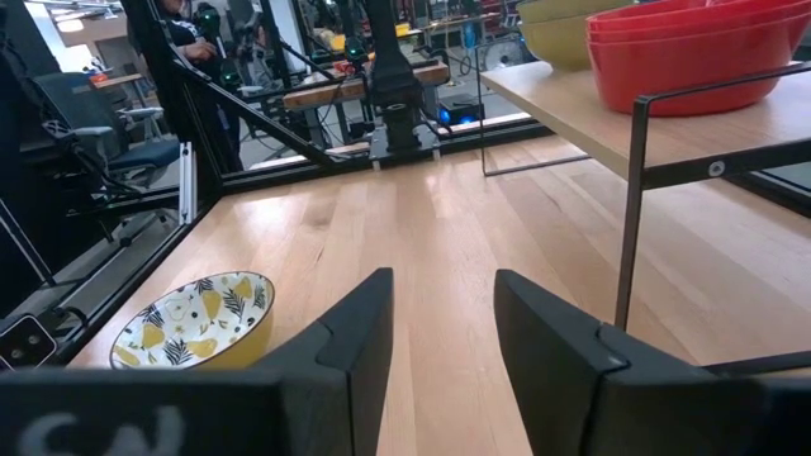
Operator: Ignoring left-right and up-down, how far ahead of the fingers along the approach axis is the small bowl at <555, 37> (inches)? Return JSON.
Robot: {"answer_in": 14.9}
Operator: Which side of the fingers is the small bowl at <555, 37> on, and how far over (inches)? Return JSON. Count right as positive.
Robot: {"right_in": 5.7}
